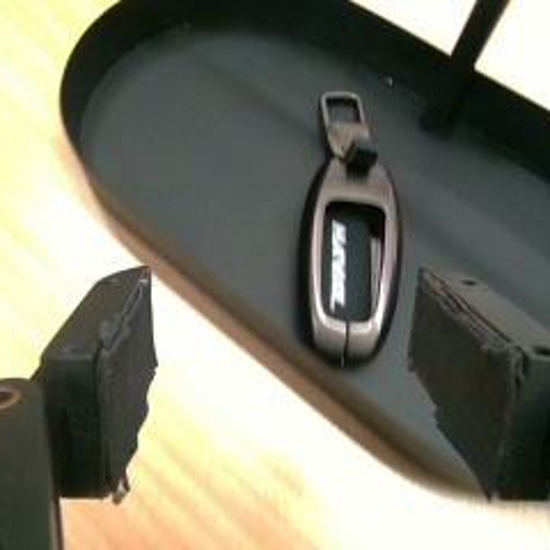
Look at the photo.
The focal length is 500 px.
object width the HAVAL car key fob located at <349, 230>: 4 cm
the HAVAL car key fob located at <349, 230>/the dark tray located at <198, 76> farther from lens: The dark tray
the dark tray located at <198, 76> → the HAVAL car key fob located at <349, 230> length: 12 cm
